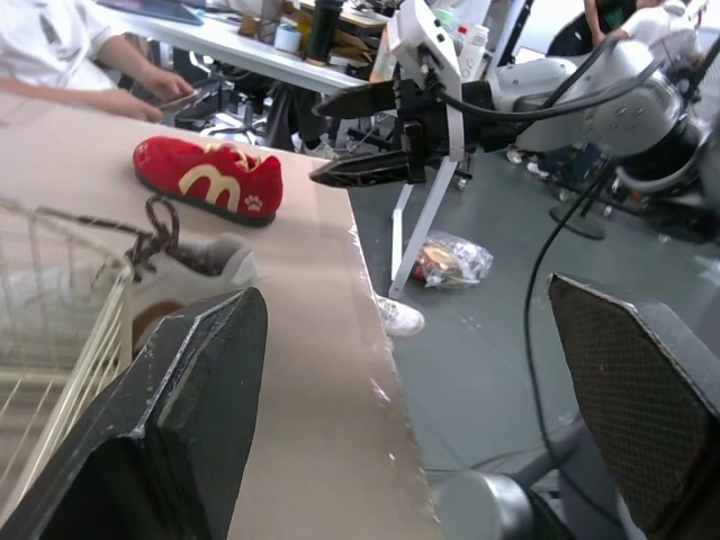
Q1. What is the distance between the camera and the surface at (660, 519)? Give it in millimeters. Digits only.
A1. 66

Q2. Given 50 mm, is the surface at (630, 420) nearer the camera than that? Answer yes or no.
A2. no

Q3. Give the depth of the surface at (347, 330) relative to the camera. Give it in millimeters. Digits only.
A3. 363

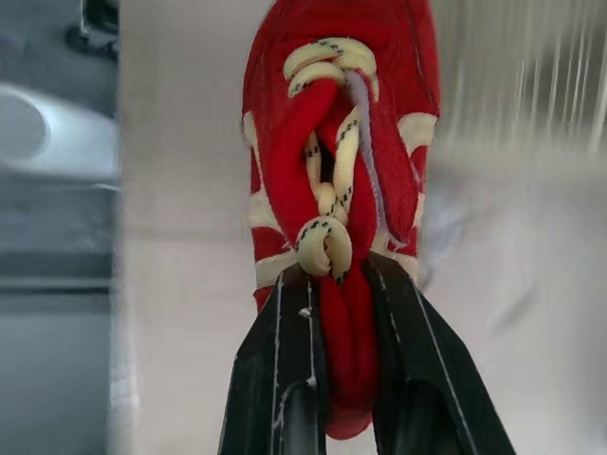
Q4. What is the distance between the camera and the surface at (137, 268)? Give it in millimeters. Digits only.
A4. 252

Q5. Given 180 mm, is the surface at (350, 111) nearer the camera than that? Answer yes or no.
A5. yes

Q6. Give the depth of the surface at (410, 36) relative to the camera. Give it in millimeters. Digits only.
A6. 105

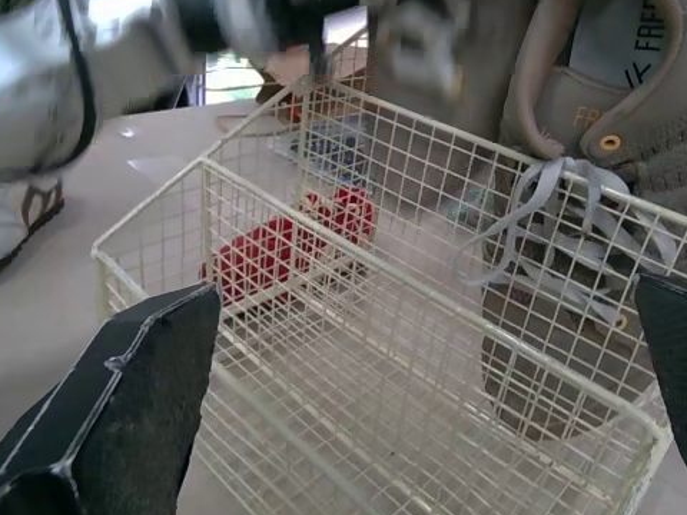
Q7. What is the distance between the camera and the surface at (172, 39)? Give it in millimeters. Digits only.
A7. 268

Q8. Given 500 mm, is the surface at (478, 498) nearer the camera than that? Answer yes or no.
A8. yes

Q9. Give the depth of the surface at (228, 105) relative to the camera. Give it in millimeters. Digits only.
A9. 841

